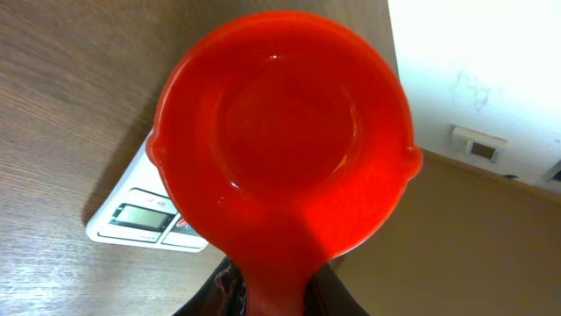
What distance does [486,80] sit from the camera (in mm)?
566

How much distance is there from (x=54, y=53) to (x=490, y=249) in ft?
3.553

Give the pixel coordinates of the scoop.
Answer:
(282, 132)

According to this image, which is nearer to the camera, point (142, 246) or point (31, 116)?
point (31, 116)

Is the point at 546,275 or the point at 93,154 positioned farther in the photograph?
the point at 546,275

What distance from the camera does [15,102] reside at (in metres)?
0.190

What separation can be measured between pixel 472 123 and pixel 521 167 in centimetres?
22.7

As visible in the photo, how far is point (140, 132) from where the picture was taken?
264 millimetres

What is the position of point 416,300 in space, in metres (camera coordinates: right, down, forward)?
(0.421, 0.441, 0.876)

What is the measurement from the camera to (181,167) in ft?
0.269

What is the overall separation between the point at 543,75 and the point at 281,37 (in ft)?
2.029

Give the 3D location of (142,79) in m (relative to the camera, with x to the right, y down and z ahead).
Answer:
(-0.121, -0.069, 0.246)

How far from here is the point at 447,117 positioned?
76.1 cm

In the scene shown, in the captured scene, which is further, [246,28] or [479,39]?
[479,39]

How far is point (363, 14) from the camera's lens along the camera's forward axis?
471mm

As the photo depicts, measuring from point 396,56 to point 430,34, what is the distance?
4.37 inches

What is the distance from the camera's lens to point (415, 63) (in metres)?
0.631

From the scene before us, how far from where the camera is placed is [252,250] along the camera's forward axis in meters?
0.081
